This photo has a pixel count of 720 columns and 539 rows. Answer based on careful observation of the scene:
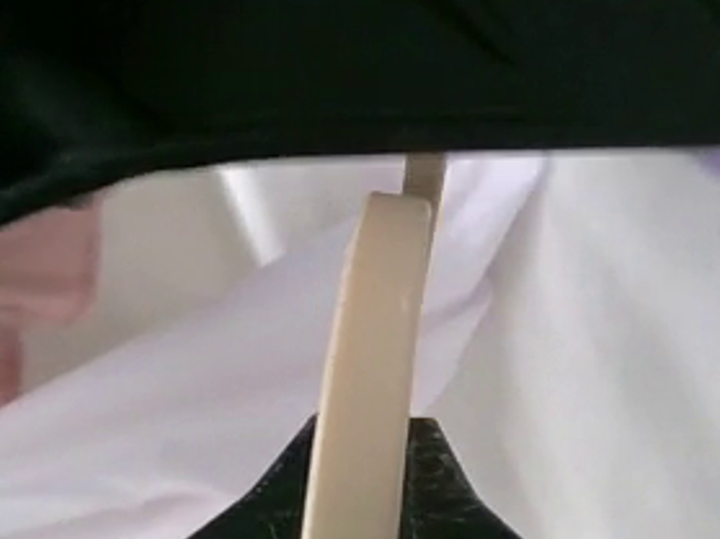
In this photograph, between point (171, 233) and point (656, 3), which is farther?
point (171, 233)

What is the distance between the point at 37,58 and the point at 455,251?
1.302 ft

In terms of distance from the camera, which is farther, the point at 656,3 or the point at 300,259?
the point at 300,259

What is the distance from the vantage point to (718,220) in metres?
0.417

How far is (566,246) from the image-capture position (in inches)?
19.70

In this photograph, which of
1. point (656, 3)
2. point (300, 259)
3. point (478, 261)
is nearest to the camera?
point (656, 3)

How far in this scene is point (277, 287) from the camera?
0.450 metres

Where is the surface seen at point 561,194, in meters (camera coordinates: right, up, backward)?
(0.099, 0.036, -0.493)

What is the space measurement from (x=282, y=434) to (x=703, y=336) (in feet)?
0.621

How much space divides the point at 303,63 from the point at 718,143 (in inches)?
2.03

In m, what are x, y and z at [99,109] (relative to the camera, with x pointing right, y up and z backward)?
(-0.027, 0.017, -0.109)

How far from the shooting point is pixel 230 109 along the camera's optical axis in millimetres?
115

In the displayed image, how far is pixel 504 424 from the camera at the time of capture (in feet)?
1.907

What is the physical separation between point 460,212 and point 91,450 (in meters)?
0.210

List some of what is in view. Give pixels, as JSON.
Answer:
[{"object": "thin hanger", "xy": [357, 522]}]

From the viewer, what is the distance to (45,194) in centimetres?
10.8

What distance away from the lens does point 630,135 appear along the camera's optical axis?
0.396 feet

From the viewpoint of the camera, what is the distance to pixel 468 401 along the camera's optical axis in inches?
23.89
